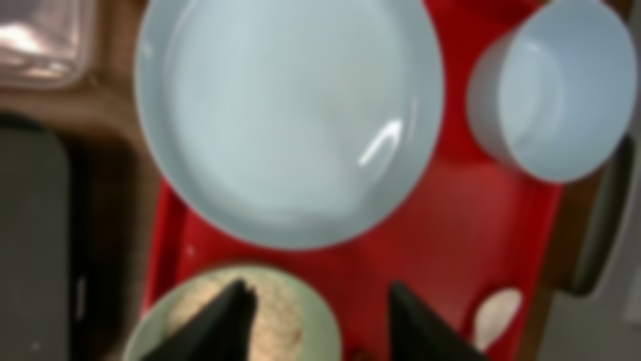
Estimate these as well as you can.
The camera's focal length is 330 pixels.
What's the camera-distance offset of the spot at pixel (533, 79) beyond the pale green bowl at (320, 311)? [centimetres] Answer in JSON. {"answer_cm": 5.1}
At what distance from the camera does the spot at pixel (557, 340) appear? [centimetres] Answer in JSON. {"answer_cm": 29.6}
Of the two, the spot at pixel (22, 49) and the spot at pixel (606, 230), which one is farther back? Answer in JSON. {"answer": "spot at pixel (606, 230)"}
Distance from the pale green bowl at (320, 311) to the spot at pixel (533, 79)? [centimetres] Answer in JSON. {"answer_cm": 23.9}
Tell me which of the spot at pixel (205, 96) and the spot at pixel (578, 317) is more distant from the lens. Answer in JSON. {"answer": "spot at pixel (578, 317)"}
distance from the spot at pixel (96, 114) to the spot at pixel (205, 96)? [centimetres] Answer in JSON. {"answer_cm": 6.5}
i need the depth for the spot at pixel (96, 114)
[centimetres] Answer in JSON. {"answer_cm": 18.7}
